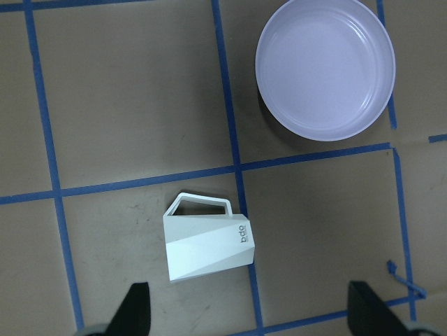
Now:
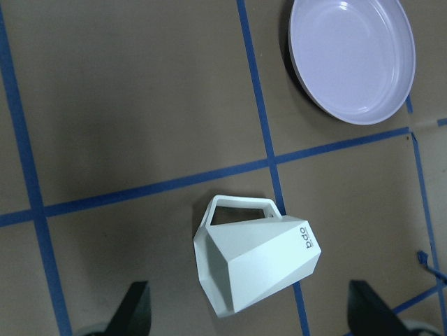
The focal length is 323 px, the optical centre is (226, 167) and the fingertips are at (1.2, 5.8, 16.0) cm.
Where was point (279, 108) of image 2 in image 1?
[249, 123]
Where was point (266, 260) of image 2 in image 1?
[201, 246]
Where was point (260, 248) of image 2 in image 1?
[197, 237]
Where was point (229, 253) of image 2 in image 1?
[170, 237]
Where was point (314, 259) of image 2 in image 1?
[248, 251]
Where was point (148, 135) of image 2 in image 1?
[134, 143]
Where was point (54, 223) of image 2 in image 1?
[67, 202]
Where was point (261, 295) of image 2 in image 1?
[194, 271]
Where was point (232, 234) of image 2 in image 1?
[180, 224]
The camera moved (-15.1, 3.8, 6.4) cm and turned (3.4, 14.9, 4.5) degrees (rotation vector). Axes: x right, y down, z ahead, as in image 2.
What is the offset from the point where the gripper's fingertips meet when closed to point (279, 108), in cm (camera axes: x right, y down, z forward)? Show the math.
Match in image 1: (249, 123)
Lens distortion: small
Corrected for the turn = (249, 123) rotated by (-3.4, -14.9, -4.5) degrees = (162, 144)
Parallax in x = 162 - 279 = -117 px
Pixels from centre = 162 - 226 = -64 px
Depth = (focal length * move right - pixels from centre * move ahead) / parallax = (323 * (-15.1) - (-64) * 6.4) / (-117) = (-4877.3 - (-409.6)) / (-117) = -4467.7 / (-117) = 38.2 cm
Right of the camera = (x - centre x) * depth / focal length = (279 - 226) * 38.2 / 323 = 6.3 cm
Down from the camera = (y - centre y) * depth / focal length = (108 - 167) * 38.2 / 323 = -7.0 cm
Offset = (right, down, depth) - fingertips = (6.3, -7.0, 38.2) - (1.2, 5.8, 16.0) = (5.1, -12.8, 22.2) cm
Is that point where the fingertips would close? no
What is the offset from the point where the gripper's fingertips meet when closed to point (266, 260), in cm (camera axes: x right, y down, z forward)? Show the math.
Match in image 1: (201, 246)
Lens distortion: small
Corrected for the turn = (201, 246) rotated by (-3.4, -14.9, -4.5) degrees = (119, 277)
Parallax in x = 119 - 266 = -147 px
Pixels from centre = 119 - 226 = -107 px
Depth = (focal length * move right - pixels from centre * move ahead) / parallax = (323 * (-15.1) - (-107) * 6.4) / (-147) = (-4877.3 - (-684.8)) / (-147) = -4192.5 / (-147) = 28.5 cm
Right of the camera = (x - centre x) * depth / focal length = (266 - 226) * 28.5 / 323 = 3.5 cm
Down from the camera = (y - centre y) * depth / focal length = (260 - 167) * 28.5 / 323 = 8.2 cm
Offset = (right, down, depth) - fingertips = (3.5, 8.2, 28.5) - (1.2, 5.8, 16.0) = (2.3, 2.4, 12.5) cm
Is that point where the fingertips would close? no
